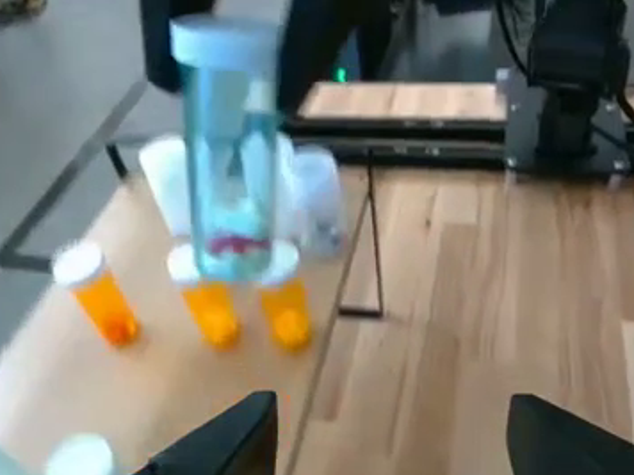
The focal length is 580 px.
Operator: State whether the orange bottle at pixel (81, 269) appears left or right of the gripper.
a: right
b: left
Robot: b
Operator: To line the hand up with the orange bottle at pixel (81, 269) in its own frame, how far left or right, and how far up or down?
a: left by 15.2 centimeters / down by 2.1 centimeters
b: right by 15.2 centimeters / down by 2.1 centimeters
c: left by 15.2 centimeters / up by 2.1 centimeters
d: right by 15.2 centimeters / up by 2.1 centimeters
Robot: a
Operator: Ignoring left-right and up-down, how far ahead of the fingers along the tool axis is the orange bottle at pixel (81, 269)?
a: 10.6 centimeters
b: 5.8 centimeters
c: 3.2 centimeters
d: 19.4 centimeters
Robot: d
